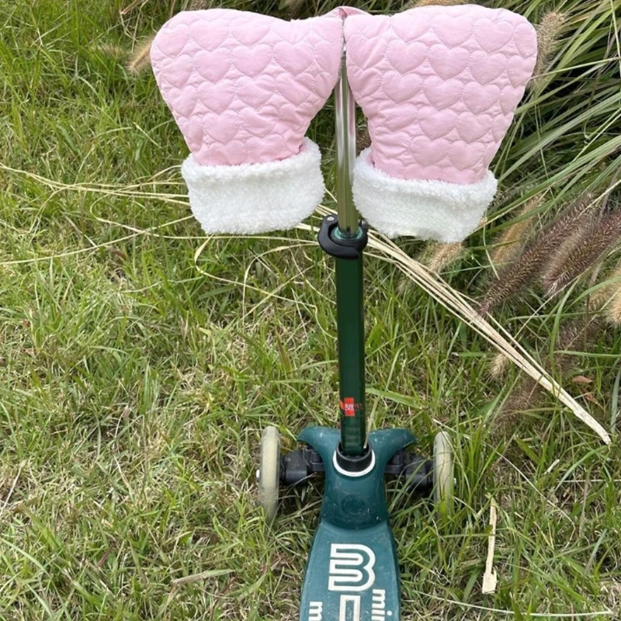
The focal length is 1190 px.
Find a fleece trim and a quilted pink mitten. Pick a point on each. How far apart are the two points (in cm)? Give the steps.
Fleece trim: pixel (420, 202), depth ≈ 121.3 cm
Quilted pink mitten: pixel (435, 112), depth ≈ 116.1 cm
Offset in the image plane ≈ 8.4 cm
Depth offset = 121.3 - 116.1 = 5.2 cm
Total distance = √(offset in the image plane² + depth offset²) = √(8.4² + 5.2²) = 9.9 cm
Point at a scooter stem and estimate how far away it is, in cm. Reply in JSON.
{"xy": [348, 281], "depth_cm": 137.2}
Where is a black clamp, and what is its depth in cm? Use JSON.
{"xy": [339, 242], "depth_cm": 131.8}
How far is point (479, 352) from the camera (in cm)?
185.0
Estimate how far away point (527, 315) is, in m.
1.893
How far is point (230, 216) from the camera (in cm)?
123.6
